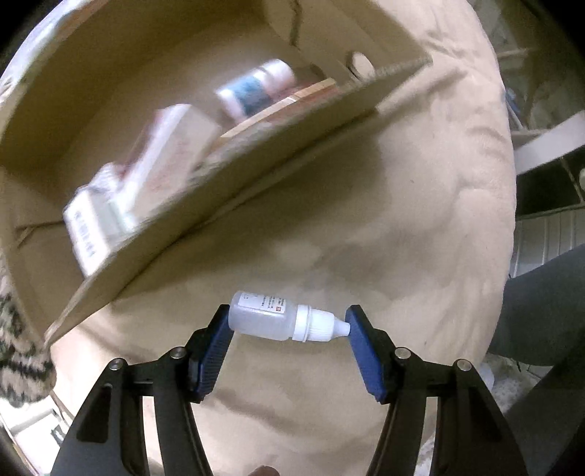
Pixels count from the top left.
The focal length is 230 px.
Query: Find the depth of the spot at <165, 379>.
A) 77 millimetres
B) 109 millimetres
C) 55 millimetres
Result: C) 55 millimetres
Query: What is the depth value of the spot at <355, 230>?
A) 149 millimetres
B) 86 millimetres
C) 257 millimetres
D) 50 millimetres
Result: A) 149 millimetres
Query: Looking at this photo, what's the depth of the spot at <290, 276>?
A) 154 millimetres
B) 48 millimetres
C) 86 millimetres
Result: A) 154 millimetres
